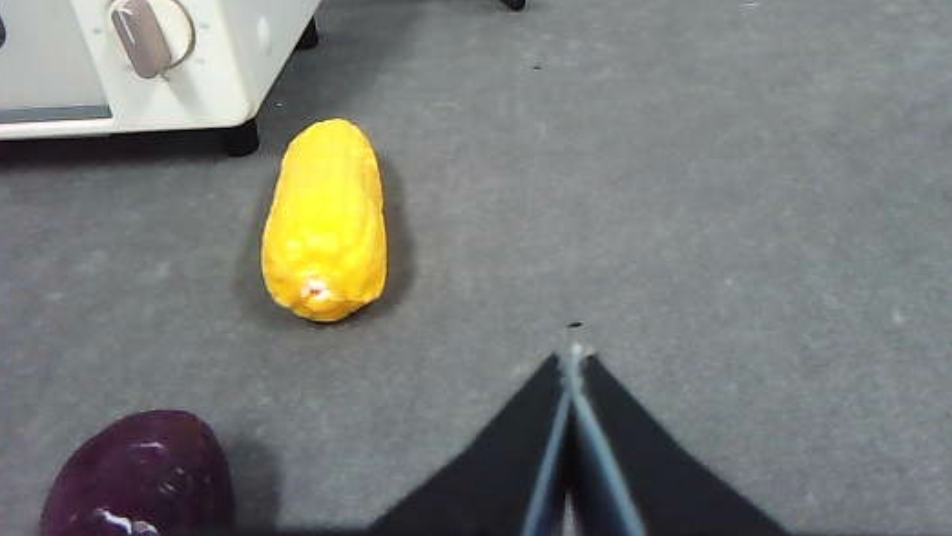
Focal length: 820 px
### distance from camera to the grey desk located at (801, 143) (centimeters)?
~42.9 cm

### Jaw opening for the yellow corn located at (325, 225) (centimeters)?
~4.5 cm

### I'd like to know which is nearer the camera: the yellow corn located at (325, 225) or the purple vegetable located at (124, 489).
the purple vegetable

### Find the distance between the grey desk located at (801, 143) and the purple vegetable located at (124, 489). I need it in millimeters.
~337 mm

